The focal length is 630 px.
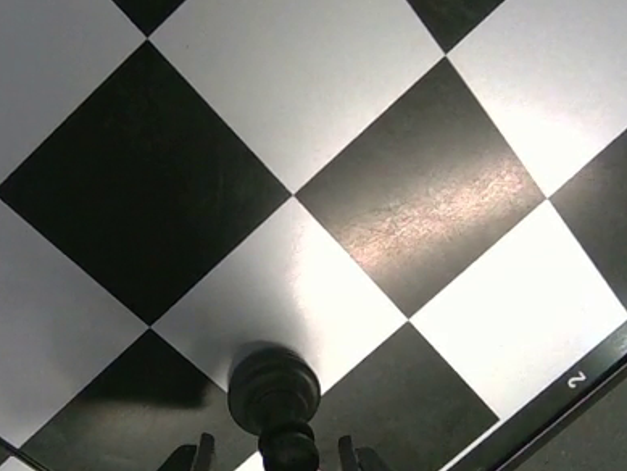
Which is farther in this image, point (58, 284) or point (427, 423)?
point (427, 423)

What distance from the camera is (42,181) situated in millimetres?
90

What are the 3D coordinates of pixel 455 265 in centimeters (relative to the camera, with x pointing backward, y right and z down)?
(-11.1, 2.4, 0.5)

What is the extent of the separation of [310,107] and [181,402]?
0.177ft

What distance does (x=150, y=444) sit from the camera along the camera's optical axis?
108mm

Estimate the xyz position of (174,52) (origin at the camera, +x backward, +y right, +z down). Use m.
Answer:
(-0.089, -0.020, -0.026)

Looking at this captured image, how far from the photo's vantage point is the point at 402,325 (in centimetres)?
11.2

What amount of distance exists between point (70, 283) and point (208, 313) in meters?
0.022

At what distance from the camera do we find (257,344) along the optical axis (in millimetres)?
107

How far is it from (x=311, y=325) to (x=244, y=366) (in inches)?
0.53

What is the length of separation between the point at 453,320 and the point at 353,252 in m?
0.024

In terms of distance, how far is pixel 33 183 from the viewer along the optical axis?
3.53 inches

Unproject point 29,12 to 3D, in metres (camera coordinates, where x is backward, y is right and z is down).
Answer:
(-0.083, -0.038, -0.030)

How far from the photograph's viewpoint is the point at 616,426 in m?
0.152

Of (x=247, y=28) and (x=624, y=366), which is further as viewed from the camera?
(x=624, y=366)

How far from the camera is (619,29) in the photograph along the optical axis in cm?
10.4

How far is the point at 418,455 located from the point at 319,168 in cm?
6.1

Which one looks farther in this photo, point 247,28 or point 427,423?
point 427,423

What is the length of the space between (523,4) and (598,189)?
0.035m

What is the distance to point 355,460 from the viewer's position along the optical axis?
82 mm

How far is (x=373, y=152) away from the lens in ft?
0.331
